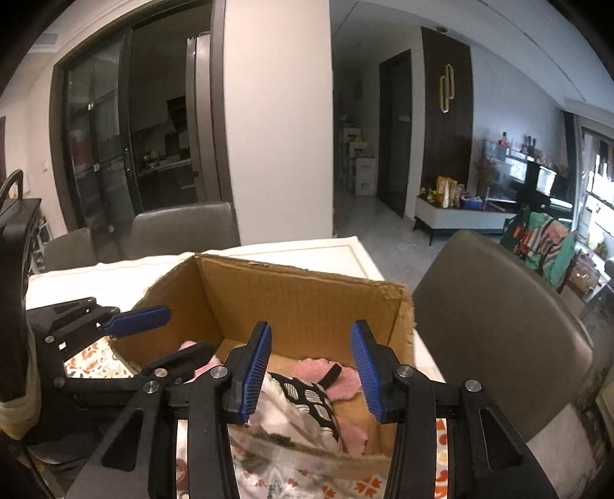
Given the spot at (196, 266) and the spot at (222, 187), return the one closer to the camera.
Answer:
spot at (196, 266)
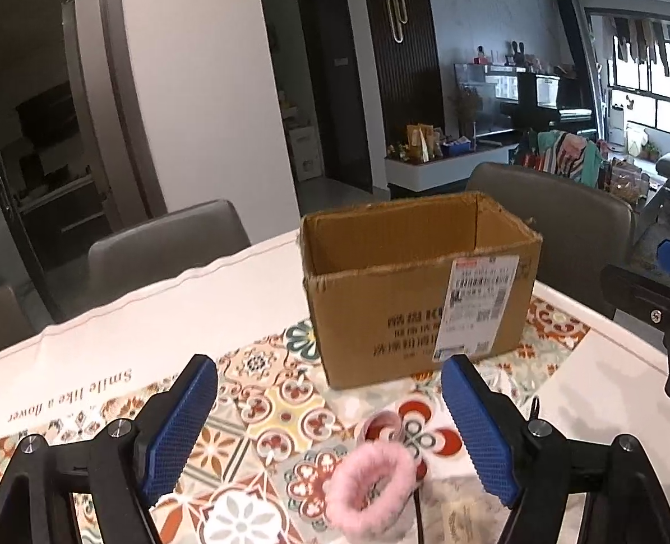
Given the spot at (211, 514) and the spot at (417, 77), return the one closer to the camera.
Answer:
spot at (211, 514)
